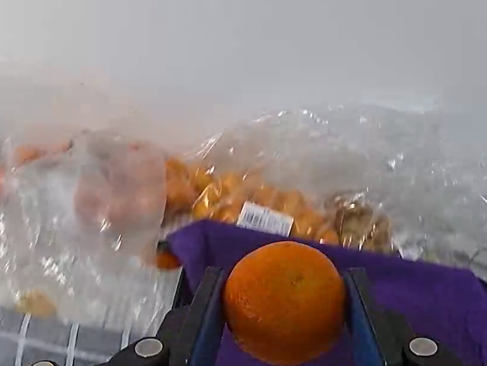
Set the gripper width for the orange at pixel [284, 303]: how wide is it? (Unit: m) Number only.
0.037
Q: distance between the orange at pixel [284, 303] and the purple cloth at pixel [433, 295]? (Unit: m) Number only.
0.347
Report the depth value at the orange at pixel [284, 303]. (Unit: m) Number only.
0.097
